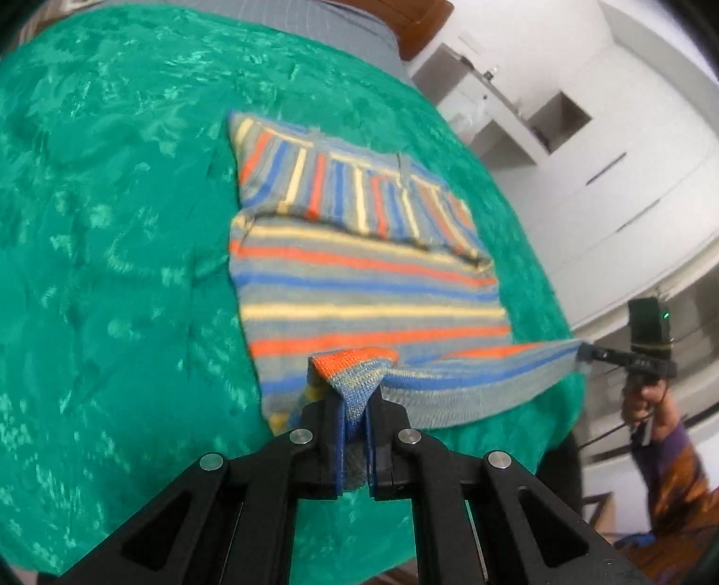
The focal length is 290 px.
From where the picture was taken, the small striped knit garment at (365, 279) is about 0.273 metres away.
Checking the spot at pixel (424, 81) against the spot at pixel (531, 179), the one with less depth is the spot at pixel (424, 81).
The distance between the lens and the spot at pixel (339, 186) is 0.323 metres.
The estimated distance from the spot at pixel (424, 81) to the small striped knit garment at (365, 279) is 1.984 metres.
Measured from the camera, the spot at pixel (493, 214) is 0.608 metres away.
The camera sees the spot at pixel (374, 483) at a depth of 0.063 metres.
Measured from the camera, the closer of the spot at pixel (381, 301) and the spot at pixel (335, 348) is the spot at pixel (335, 348).
